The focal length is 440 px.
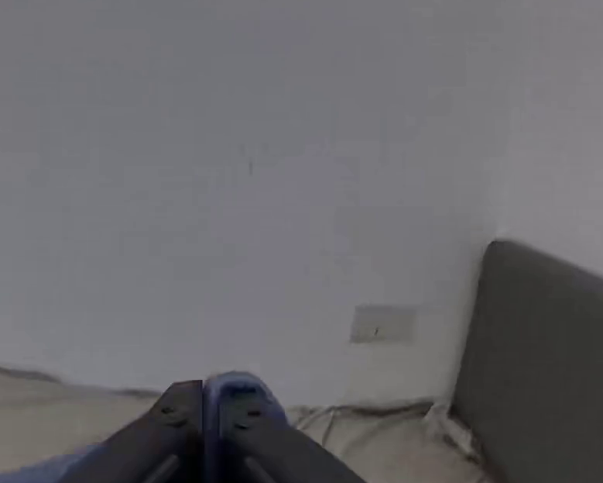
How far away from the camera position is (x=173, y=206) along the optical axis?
3.365ft

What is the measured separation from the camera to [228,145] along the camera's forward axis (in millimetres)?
1013

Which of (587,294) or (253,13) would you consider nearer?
(587,294)

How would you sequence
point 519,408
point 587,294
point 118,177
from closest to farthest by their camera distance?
point 587,294
point 519,408
point 118,177

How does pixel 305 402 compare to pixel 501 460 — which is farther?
pixel 305 402

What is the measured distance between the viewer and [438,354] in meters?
1.210

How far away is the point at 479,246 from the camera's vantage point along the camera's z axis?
115.4 cm

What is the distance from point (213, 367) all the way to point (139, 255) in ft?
1.173

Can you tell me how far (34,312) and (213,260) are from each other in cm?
52.2

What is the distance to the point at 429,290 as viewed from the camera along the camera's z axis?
1163 mm

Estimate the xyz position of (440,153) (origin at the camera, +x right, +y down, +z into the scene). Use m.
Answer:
(0.360, -0.214, 1.085)

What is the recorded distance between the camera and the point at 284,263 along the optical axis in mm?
1094

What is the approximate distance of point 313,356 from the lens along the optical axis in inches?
45.67

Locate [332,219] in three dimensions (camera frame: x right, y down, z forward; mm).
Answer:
(77, -52, 1086)

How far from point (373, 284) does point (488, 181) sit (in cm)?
40.9

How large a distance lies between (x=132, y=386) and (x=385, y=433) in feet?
2.263

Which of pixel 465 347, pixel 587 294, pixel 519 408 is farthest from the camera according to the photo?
pixel 465 347

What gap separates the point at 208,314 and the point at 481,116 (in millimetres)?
872

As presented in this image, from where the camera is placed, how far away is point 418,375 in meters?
1.216

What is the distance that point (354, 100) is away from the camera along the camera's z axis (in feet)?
3.374

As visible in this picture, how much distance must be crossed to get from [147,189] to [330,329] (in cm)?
58.7

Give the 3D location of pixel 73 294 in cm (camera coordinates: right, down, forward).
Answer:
(-58.8, 14.9, 103.7)

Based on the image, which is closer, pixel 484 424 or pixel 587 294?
pixel 587 294
